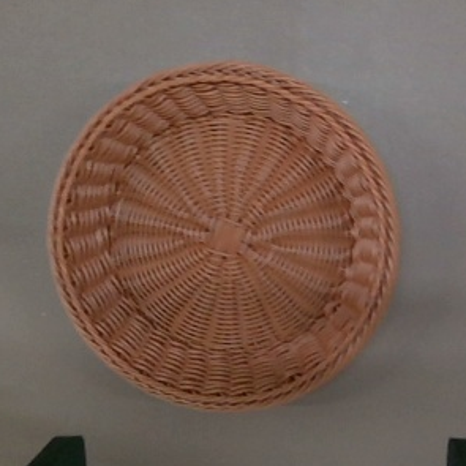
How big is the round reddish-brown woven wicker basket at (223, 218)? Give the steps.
True size ≈ 29.0 cm
Edge pixels: (224, 63), (224, 409)
Apparent size = 409 - 63 = 346 px
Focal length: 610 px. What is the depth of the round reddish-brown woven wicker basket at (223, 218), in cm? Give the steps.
Distance from the camera = focal length * true size / apparent size = 610 * 29.0 / 346 = 51.1 cm
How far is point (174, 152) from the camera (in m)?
0.543
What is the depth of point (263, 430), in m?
0.591
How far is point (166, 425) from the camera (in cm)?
59.1
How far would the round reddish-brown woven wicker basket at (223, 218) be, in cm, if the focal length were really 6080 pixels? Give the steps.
Distance from the camera = focal length * true size / apparent size = 6080 * 29.0 / 346 = 509.6 cm
